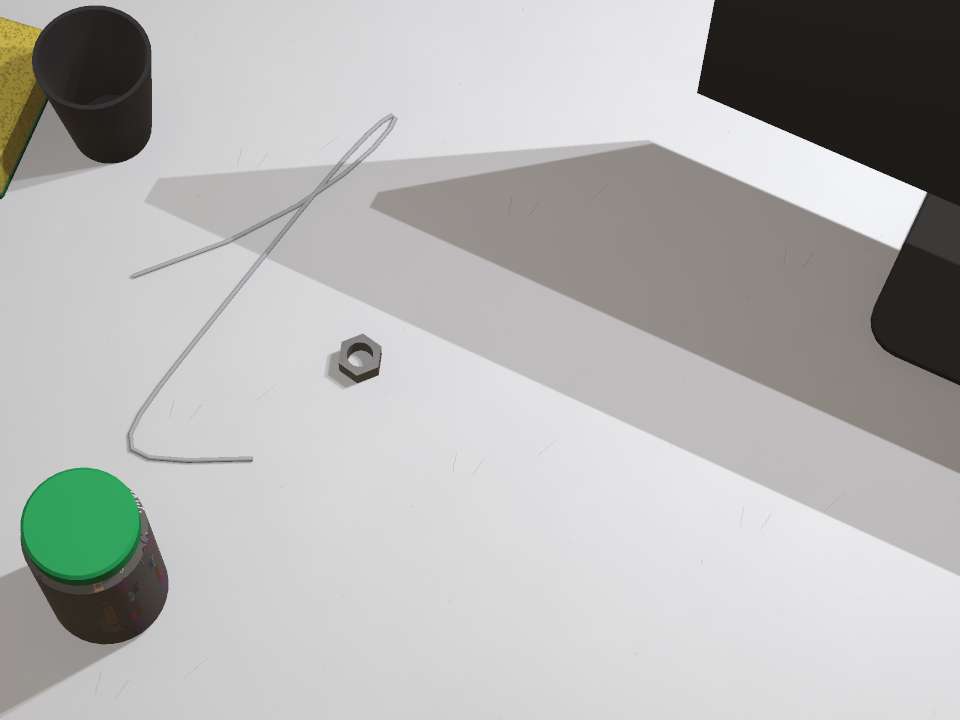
What distance is the nut located at (355, 346) from the camera at? Use metres.
Answer: It's roughly 1.52 m from the lens.
how far apart the jar located at (94, 555) and the cup located at (96, 74)
Use metres.
Answer: ~0.38 m
What distance is the cup located at (96, 74) from the camera at? Use metres.
Answer: 1.58 m or so.
Calculate the distance from point (920, 126) to the nut located at (355, 346). Use metres.
Answer: 0.38 m or so.
